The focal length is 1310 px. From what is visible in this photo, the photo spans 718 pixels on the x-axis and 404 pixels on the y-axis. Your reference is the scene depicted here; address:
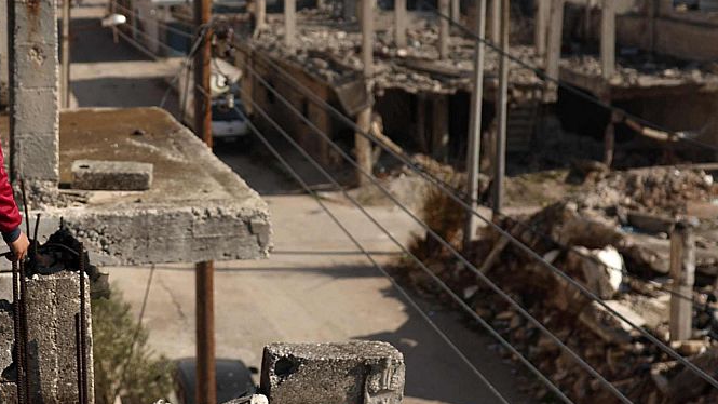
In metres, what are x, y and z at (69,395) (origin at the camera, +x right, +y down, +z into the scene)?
(-1.10, 0.74, 4.95)

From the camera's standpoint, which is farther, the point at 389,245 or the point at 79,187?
the point at 389,245

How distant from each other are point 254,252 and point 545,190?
1882 cm

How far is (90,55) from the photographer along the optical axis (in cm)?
4295

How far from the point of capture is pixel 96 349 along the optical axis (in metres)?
8.44

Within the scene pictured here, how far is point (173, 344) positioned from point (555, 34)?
14.1 meters

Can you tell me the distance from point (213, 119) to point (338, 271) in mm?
12491

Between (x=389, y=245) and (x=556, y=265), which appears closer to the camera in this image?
(x=556, y=265)

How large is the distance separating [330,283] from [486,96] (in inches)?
343

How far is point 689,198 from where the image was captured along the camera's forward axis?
22.8 meters

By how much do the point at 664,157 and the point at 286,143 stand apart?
27.7 feet

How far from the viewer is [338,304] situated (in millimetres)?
18155

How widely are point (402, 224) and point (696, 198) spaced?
503 centimetres

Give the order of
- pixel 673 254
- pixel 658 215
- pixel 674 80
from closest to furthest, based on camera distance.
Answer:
pixel 673 254, pixel 658 215, pixel 674 80

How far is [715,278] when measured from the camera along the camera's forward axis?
17.2m

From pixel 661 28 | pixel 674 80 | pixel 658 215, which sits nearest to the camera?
pixel 658 215

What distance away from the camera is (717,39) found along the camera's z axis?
29374 mm

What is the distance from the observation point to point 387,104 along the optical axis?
2917 centimetres

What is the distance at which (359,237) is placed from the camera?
2233cm

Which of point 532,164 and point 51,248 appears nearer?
point 51,248

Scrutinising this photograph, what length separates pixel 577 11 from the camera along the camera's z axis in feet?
120

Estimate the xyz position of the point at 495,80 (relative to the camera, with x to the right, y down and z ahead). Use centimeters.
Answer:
(278, -251, 2715)

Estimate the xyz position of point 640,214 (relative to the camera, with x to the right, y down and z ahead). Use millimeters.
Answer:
(4206, 175, 20085)
